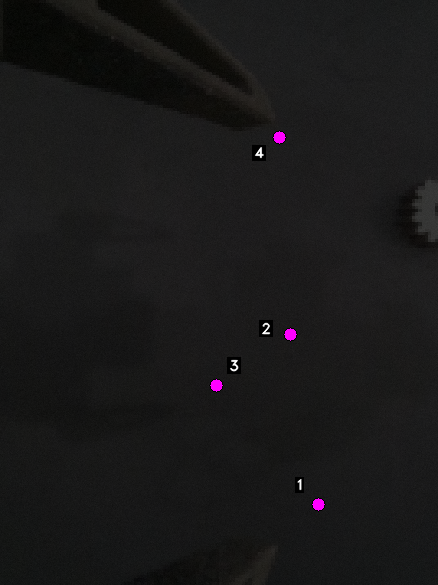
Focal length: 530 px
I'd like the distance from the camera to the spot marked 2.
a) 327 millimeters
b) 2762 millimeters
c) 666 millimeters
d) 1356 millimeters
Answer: a) 327 millimeters
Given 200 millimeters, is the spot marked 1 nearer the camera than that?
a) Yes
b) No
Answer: b) No
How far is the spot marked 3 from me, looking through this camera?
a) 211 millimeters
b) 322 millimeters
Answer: b) 322 millimeters
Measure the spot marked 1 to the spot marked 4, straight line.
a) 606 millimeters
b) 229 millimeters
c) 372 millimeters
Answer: b) 229 millimeters
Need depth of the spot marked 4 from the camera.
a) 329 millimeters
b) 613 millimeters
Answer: a) 329 millimeters
